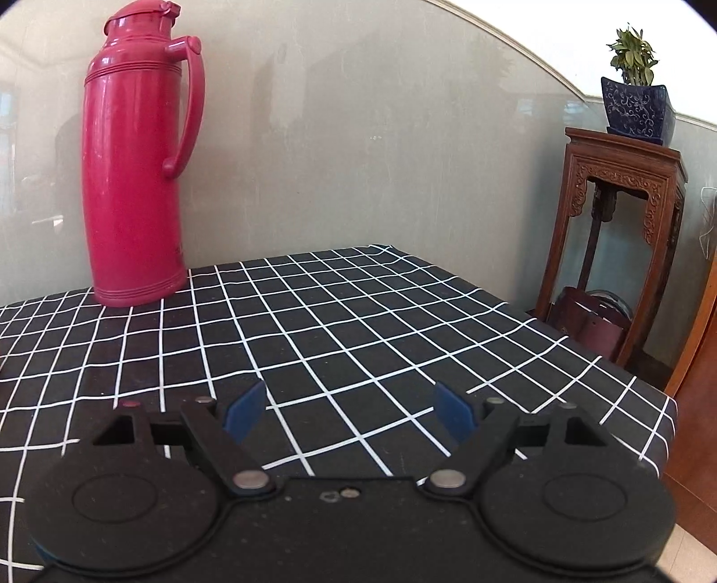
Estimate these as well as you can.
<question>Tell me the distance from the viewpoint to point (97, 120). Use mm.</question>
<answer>Close to 242 mm.</answer>
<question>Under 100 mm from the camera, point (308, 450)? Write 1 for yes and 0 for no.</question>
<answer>0</answer>
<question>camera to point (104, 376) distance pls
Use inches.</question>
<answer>Estimated at 8.3 in.</answer>
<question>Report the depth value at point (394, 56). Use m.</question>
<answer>Close to 0.475 m.</answer>
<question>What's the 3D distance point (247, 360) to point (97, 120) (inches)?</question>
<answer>Estimated: 12.3 in.</answer>
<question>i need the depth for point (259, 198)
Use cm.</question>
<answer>Roughly 47.5 cm from the viewpoint.</answer>
